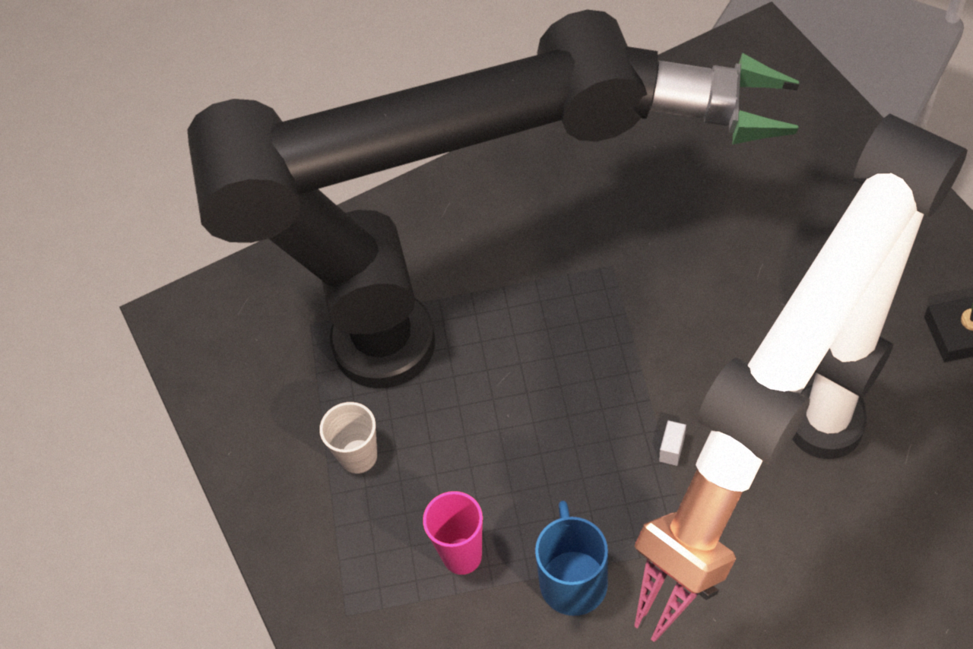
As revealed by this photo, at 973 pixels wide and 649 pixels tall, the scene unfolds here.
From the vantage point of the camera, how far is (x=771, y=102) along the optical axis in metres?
1.881

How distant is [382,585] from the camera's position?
153.8 cm

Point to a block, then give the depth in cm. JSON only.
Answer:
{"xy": [672, 443], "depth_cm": 156.6}

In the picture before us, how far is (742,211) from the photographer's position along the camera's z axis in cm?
178.3

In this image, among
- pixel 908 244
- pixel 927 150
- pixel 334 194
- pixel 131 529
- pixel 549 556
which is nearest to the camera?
pixel 927 150

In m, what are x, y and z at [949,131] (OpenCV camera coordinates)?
(1.061, -0.441, 2.970)

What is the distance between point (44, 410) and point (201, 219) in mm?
1609

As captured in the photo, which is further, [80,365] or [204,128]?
[80,365]

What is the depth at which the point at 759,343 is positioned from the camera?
167.1 cm

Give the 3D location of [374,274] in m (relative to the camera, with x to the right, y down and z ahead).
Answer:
(-0.130, -0.058, 1.506)

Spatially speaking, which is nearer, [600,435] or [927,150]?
[927,150]

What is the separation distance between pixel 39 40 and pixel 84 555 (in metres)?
1.475

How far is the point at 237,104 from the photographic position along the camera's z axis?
1.353 m

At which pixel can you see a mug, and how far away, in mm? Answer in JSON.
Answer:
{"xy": [572, 561], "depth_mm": 1530}

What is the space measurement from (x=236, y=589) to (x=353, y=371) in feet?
3.364

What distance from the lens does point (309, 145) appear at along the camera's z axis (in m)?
1.355

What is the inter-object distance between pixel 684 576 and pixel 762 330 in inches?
21.81

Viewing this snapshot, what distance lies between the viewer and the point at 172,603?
2.518 m

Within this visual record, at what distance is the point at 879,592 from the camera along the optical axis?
58.49 inches
